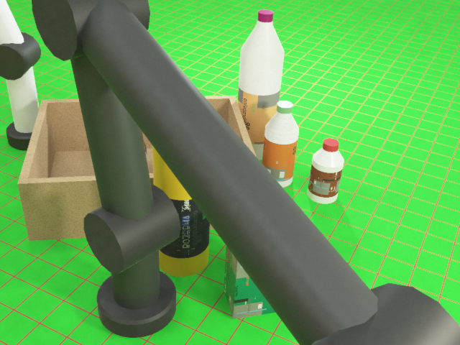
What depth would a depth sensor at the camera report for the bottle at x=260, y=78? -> about 1095 mm
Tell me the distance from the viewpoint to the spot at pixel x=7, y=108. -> about 1340 mm
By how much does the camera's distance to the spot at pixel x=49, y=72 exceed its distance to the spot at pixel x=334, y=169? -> about 486 mm
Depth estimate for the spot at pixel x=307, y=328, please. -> about 393 mm
